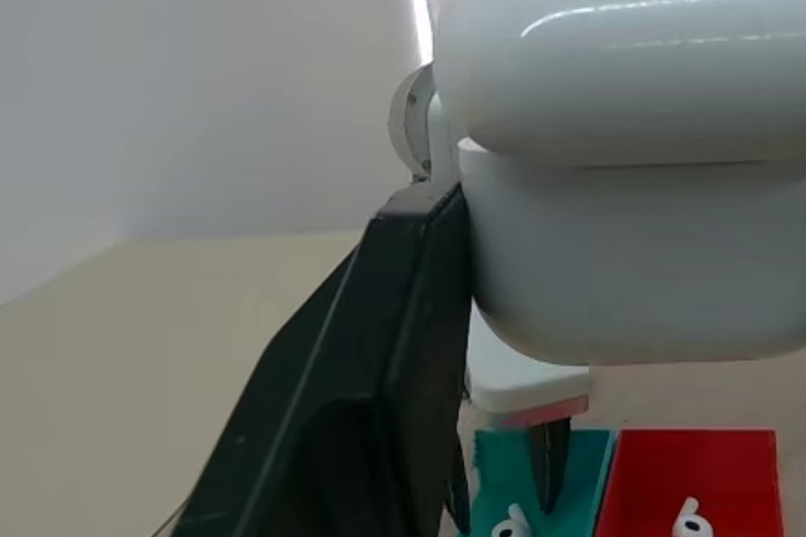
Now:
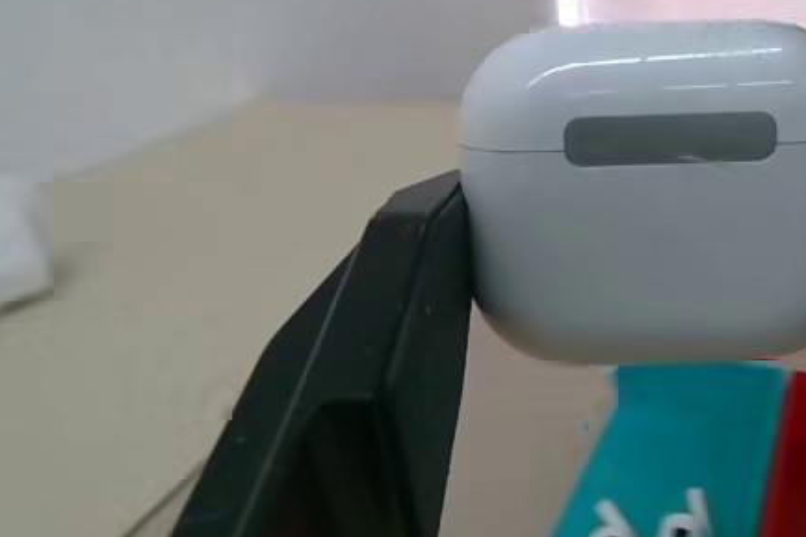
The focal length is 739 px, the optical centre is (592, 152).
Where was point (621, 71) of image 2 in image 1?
moved
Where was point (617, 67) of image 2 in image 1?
moved
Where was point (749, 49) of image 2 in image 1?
moved
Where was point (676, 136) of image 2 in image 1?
moved
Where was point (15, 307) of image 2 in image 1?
out of view
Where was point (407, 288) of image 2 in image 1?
on the gripper
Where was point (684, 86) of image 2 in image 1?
moved
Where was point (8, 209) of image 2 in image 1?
out of view
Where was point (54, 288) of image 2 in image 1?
out of view
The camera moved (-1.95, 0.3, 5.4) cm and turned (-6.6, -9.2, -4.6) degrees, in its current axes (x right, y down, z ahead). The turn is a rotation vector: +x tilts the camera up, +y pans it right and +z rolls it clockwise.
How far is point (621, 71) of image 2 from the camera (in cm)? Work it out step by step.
Same point in image 1: it moved, so can't triangulate
Depth by eye ≈ 8.4 cm
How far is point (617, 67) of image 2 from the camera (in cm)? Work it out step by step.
Same point in image 1: it moved, so can't triangulate
Depth by eye ≈ 8.4 cm
